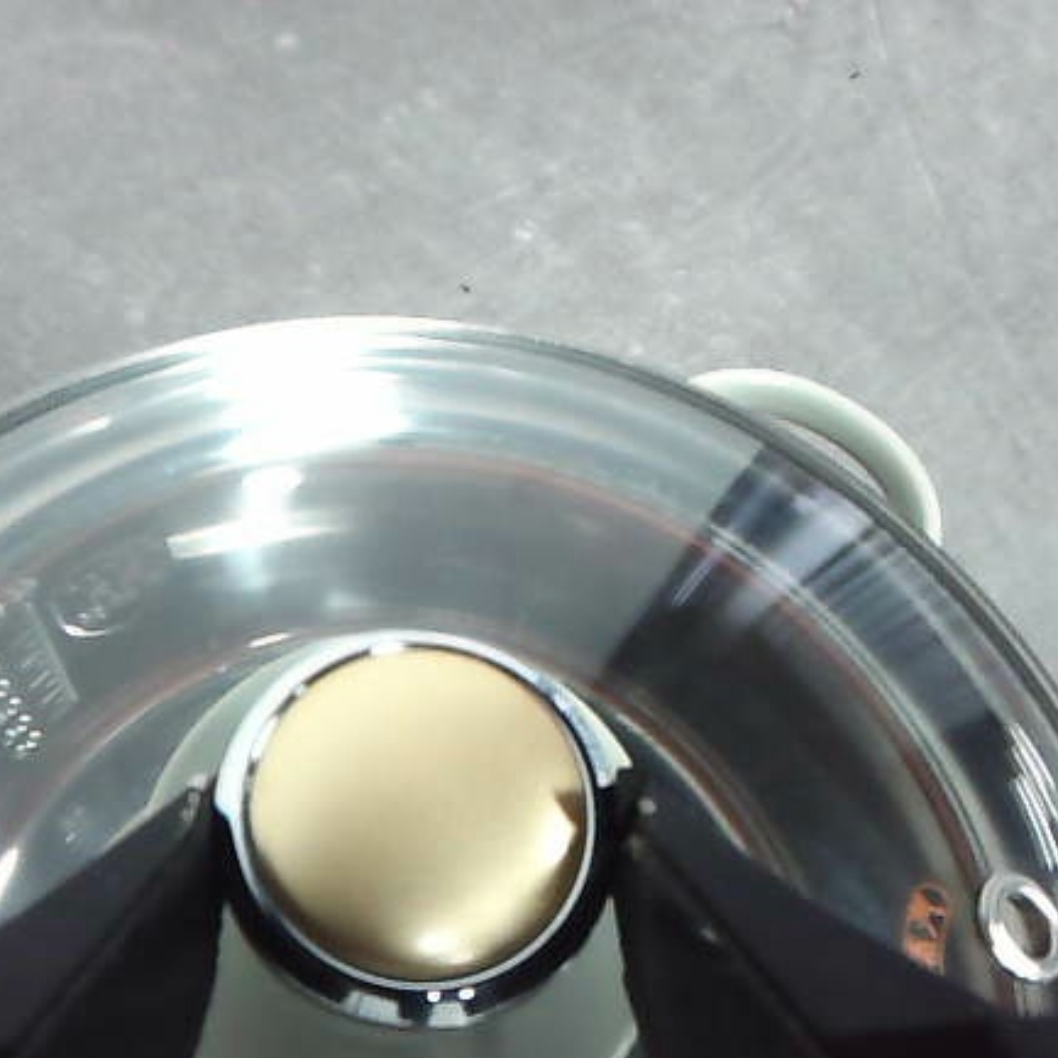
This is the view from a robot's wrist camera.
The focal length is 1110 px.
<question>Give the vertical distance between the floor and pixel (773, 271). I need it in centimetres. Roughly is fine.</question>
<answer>0 cm.</answer>
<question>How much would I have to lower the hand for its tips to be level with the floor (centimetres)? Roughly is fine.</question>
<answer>19 cm.</answer>
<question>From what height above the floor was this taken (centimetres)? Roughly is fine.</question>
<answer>32 cm.</answer>
